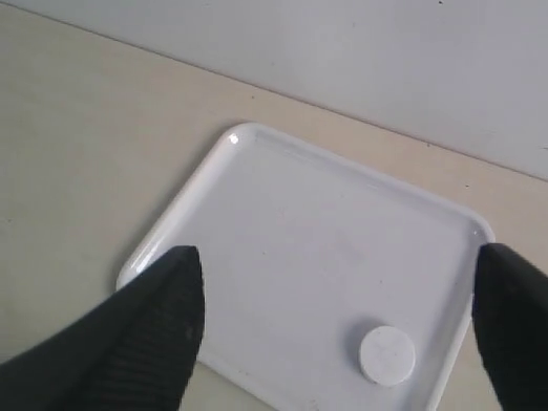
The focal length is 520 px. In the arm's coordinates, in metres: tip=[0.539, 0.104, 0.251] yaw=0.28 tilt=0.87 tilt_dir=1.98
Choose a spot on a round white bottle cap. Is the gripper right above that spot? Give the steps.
Round white bottle cap: pixel (385, 350)
Spot straight below the gripper: (387, 382)
Offset right in the picture ≈ 0.000 m
Offset up in the picture ≈ 0.021 m
Picture right, in the arm's axes = (cos(yaw), sin(yaw)) = (cos(0.28), sin(0.28)) = (0.961, 0.276)
Picture up, in the arm's axes = (-sin(yaw), cos(yaw)) = (-0.276, 0.961)
Move = offset right × picture right + offset up × picture up = 0.000 × (0.961, 0.276) + 0.021 × (-0.276, 0.961) = (-0.006, 0.020) m
New position = tip + move = (0.539, 0.104) + (-0.006, 0.020) = (0.533, 0.124) m
Length of the move = √((-0.006)² + 0.020²) = 0.021 m
Lined up (within 0.02 m)? 0.021 ≥ 0.02, so no
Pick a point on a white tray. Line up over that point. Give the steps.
White tray: pixel (322, 249)
Spot straight below the gripper: (387, 382)
Offset right in the picture ≈ -0.049 m
Offset up in the picture ≈ 0.098 m
Picture right, in the arm's axes = (cos(yaw), sin(yaw)) = (cos(0.28), sin(0.28)) = (0.961, 0.276)
Picture up, in the arm's axes = (-sin(yaw), cos(yaw)) = (-0.276, 0.961)
Move = offset right × picture right + offset up × picture up = -0.049 × (0.961, 0.276) + 0.098 × (-0.276, 0.961) = (-0.074, 0.081) m
New position = tip + move = (0.539, 0.104) + (-0.074, 0.081) = (0.465, 0.185) m
Length of the move = √((-0.074)² + 0.081²) = 0.110 m
Lined up to begin with (within 0.02 m)? 0.110 ≥ 0.02, so no
